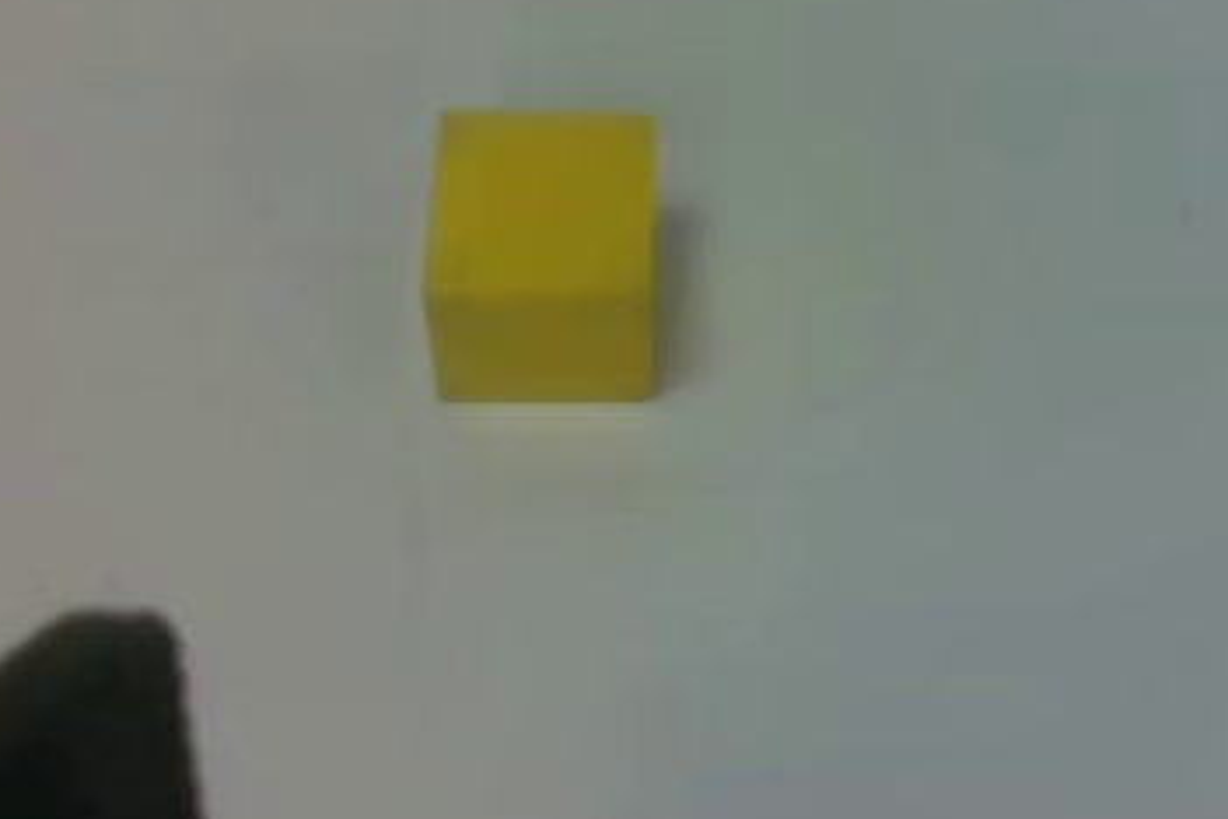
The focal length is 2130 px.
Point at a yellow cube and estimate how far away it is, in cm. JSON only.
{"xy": [540, 208], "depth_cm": 38.8}
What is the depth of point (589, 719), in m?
0.37
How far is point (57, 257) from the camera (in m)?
0.42
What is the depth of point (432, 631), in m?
0.38
